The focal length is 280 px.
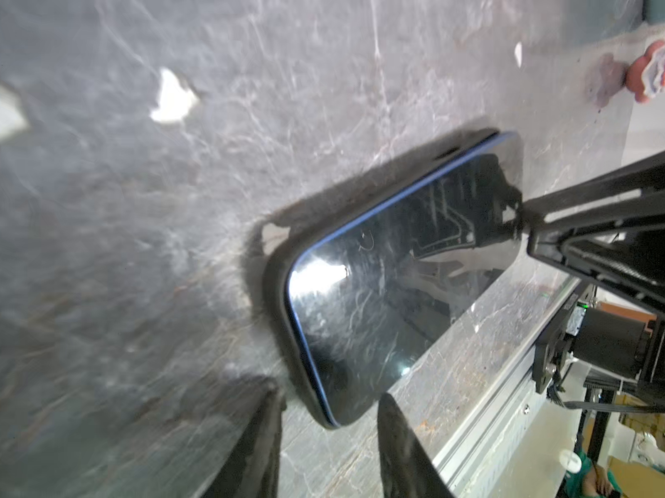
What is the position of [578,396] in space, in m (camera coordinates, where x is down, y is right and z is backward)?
(0.179, 0.319, -0.366)

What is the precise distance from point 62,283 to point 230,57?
0.061 meters

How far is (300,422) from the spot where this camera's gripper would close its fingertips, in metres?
0.021

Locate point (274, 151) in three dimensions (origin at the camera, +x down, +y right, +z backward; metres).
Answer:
(-0.027, -0.017, -0.081)

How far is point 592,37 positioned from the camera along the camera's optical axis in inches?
9.41

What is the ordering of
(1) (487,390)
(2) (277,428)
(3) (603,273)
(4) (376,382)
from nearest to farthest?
(2) (277,428), (4) (376,382), (3) (603,273), (1) (487,390)

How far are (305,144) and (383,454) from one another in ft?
0.291

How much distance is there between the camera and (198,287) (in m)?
0.075

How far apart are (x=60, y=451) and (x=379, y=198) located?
10.5 cm

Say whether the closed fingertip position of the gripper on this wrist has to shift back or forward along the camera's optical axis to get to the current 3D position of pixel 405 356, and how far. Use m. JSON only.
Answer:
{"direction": "forward", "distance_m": 0.024}

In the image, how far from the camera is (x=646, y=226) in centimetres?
11.7

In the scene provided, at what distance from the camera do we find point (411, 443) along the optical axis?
0.071 m

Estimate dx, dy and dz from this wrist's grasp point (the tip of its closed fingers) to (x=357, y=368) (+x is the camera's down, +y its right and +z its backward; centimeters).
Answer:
(-0.9, 1.1, -0.7)

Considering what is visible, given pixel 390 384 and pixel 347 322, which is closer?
pixel 347 322

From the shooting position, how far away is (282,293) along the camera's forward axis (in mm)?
81

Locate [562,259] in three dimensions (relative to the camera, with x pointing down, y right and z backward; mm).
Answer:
(5, 115, -140)

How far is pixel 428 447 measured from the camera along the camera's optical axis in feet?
0.608

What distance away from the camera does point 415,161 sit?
121 mm

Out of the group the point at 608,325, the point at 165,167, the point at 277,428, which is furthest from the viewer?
the point at 608,325

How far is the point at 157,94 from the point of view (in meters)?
0.061

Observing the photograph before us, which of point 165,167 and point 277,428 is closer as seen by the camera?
point 165,167

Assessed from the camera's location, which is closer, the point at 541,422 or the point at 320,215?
the point at 320,215

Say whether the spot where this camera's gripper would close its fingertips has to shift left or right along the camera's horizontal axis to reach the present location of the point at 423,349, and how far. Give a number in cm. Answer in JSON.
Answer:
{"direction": "right", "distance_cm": 4.2}

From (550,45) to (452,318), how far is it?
0.622ft

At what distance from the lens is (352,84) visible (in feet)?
0.306

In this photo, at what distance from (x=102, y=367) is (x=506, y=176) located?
0.569 feet

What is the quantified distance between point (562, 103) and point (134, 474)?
1.057 feet
